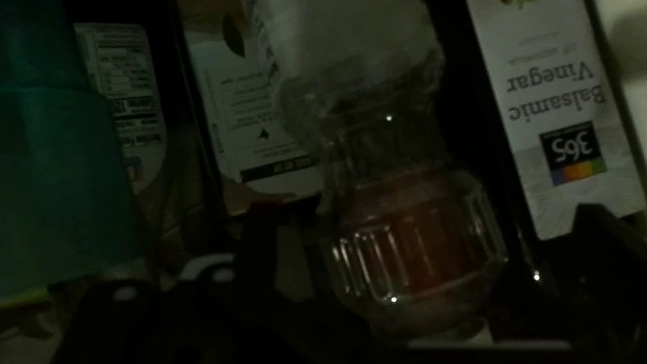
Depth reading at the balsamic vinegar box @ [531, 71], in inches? 7.9
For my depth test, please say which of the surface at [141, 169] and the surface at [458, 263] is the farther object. surface at [141, 169]
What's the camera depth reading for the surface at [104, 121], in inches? 7.7
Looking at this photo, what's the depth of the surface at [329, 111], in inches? 7.1
